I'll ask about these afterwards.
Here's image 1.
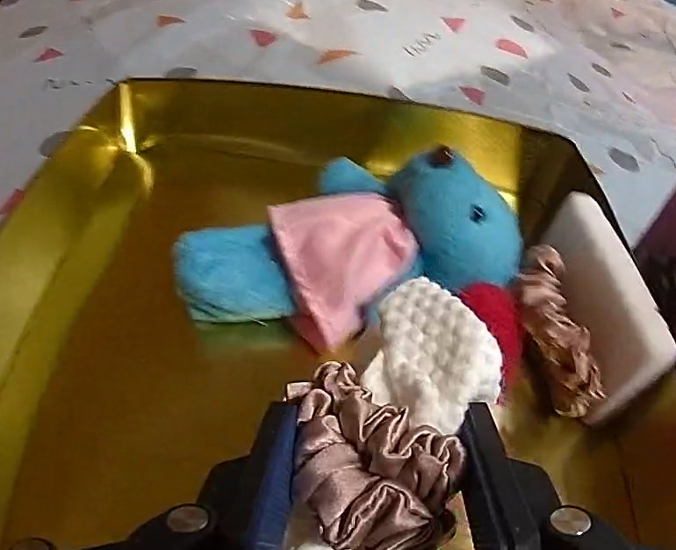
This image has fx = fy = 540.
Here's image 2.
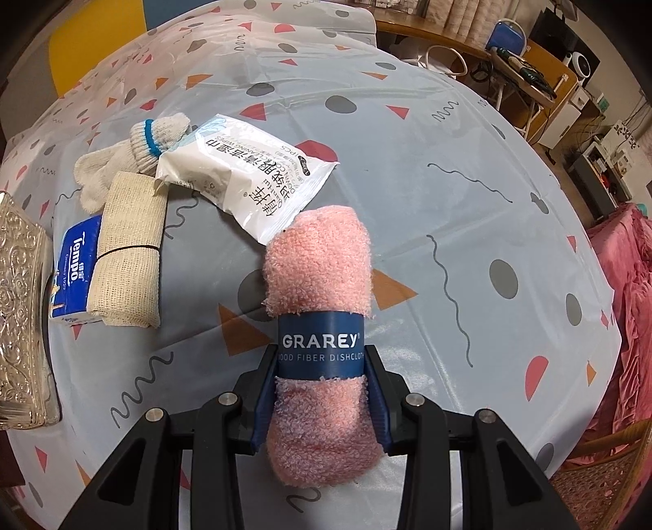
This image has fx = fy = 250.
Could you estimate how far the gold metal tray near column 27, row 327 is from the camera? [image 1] Around 8.8 in.
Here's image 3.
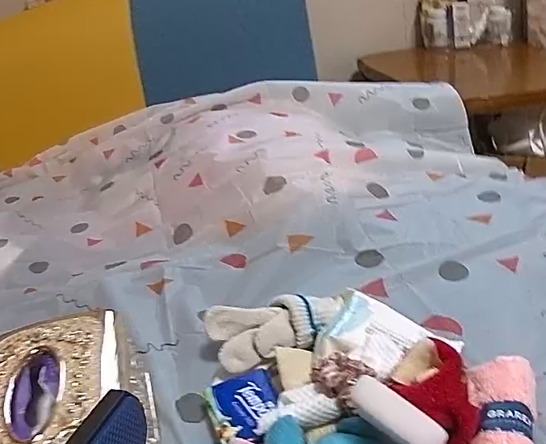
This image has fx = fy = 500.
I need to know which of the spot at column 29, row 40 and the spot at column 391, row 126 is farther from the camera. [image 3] That would be the spot at column 29, row 40.
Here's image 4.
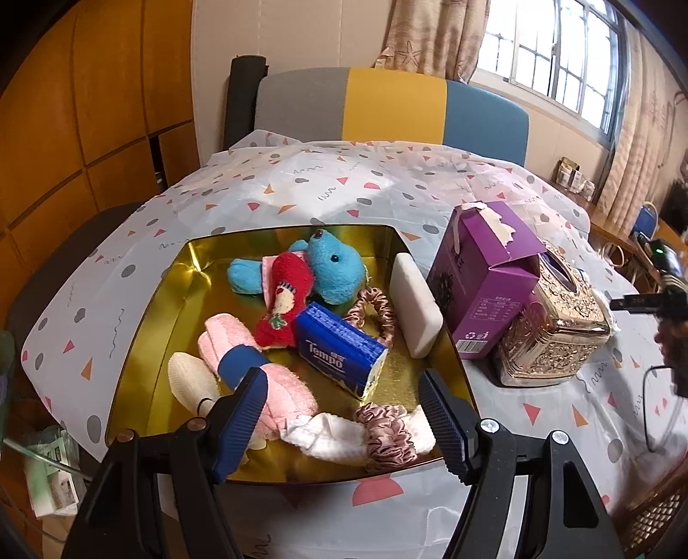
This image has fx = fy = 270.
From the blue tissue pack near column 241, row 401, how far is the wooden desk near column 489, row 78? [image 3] Roughly 37.7 in.
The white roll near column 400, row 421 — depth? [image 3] Maybe 9.5 in.
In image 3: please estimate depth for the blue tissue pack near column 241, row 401 I'd estimate 14.2 in.
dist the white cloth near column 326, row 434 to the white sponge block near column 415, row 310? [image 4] Looks like 5.2 in.
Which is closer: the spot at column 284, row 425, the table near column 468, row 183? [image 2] The spot at column 284, row 425 sits closer.
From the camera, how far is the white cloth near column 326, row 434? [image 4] That's 6.1 in.
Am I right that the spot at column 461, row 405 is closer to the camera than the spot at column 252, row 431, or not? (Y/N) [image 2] N
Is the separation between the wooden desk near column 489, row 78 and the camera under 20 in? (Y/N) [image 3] N
